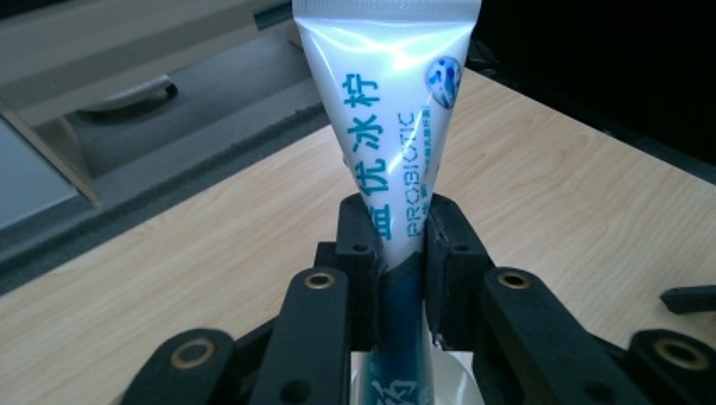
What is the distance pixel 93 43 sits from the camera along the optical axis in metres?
1.04

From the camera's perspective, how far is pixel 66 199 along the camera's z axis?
1219 millimetres

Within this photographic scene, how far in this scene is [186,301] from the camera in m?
0.35

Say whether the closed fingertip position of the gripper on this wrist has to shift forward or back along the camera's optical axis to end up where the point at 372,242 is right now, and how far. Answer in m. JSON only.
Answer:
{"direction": "back", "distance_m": 0.032}

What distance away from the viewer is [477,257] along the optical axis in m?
0.08

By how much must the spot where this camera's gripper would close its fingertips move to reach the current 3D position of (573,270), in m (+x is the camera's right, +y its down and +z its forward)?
(0.186, 0.055, 0.218)

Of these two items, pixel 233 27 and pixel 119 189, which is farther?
pixel 119 189

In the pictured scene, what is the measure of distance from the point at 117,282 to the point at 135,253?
0.113 ft

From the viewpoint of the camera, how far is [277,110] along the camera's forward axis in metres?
1.52

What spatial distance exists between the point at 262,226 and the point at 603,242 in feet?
1.13

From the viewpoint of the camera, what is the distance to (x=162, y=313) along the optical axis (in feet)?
1.14

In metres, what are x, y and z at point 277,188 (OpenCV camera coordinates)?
(-0.096, -0.017, 0.438)

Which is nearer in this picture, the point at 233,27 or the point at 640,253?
the point at 640,253

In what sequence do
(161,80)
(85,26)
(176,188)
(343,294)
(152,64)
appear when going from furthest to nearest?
(161,80), (176,188), (152,64), (85,26), (343,294)

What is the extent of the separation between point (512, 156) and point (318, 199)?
23.4cm

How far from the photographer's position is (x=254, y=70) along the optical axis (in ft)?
5.74

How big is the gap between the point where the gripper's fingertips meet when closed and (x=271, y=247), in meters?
0.29

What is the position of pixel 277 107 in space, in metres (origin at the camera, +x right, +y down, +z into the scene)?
(-0.337, -0.401, 1.534)

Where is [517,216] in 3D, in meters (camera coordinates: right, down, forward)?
(0.163, 0.014, 0.375)

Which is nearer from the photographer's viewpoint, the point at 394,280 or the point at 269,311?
the point at 394,280

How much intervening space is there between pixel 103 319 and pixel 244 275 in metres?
0.14

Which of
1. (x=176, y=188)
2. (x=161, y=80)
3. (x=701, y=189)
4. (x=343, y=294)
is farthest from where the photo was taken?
(x=161, y=80)

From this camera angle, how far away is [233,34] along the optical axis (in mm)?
1235

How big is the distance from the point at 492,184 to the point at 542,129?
12.0 centimetres

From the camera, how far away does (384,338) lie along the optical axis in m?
0.09

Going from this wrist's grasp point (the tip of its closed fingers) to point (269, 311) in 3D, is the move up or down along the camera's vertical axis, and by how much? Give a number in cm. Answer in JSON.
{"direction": "down", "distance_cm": 9.3}

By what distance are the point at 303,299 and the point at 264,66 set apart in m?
1.88
